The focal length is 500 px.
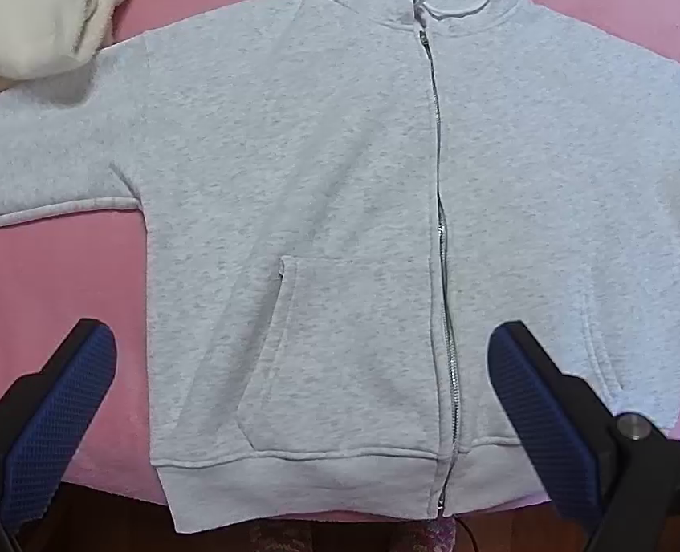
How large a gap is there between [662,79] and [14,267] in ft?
2.81

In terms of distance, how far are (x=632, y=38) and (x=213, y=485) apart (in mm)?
799

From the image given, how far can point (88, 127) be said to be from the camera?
482 millimetres

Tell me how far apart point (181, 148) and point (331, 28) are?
24.0 centimetres

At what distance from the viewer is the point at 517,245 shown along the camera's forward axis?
47.0 centimetres

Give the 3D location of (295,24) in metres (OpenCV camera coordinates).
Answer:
(-0.052, -0.306, 0.546)

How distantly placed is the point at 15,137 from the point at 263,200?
314mm

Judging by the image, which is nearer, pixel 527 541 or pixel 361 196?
pixel 361 196

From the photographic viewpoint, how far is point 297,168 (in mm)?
484

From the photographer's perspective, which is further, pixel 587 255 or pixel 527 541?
pixel 527 541

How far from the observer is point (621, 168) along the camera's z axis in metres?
0.51

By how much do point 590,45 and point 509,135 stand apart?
0.23m

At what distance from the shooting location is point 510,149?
0.51 metres

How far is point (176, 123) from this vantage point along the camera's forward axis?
493mm

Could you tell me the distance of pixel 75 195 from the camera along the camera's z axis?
1.501 feet

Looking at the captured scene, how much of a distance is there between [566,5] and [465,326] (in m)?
0.53

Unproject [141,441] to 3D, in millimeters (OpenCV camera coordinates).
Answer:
(-172, 153, 398)

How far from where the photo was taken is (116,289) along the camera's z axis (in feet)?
1.44

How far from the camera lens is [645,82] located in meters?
0.55

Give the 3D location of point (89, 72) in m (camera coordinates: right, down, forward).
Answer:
(-0.303, -0.237, 0.503)

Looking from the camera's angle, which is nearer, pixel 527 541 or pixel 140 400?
pixel 140 400
